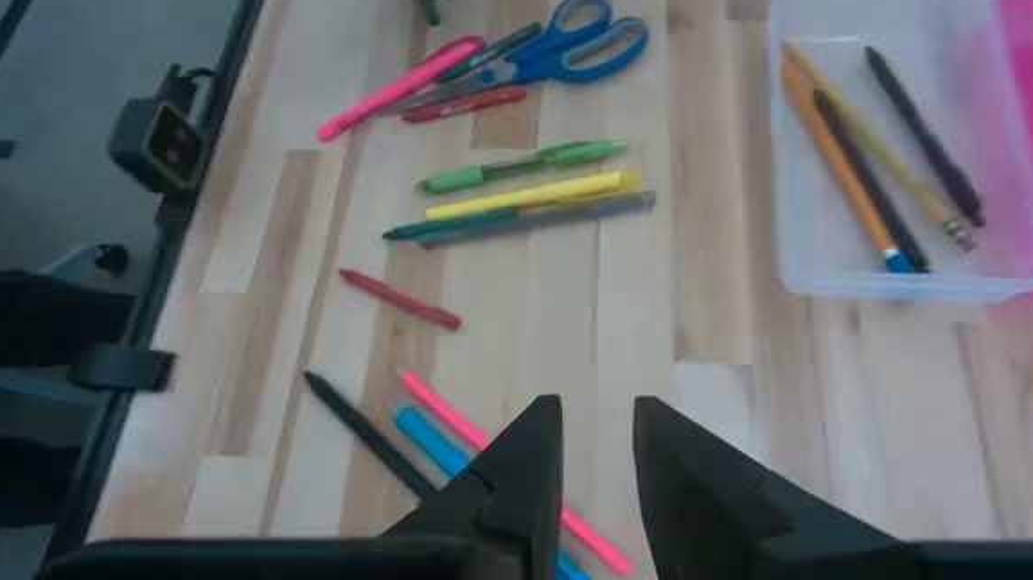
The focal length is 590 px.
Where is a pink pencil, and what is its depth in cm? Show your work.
Location: (466, 45)
Edges: (321, 139), (478, 38)
Span in pixels = √((478 - 321)² + (139 - 38)²) = 187 px
Real span ≈ 13.4 cm
Depth = focal length · real span / span in pixels = 590 · 13.4 / 187 = 42.3 cm
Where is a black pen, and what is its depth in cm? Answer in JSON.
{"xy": [954, 180], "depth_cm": 34.0}
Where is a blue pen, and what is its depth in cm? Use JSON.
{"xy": [423, 439], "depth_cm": 31.8}
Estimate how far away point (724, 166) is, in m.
0.37
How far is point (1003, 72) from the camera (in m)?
0.34
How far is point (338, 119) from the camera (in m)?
0.41
